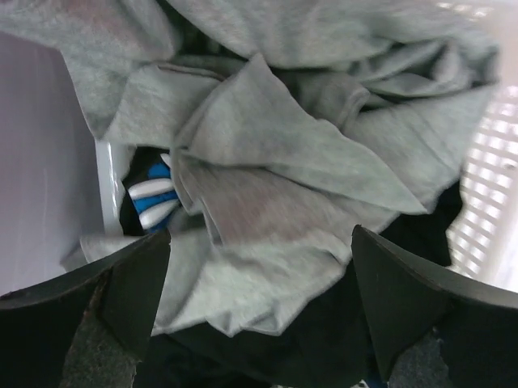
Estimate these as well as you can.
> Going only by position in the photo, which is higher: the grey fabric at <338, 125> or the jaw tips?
In the photo, the grey fabric at <338, 125> appears higher than the jaw tips.
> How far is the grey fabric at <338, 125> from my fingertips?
8.1 cm in a straight line.
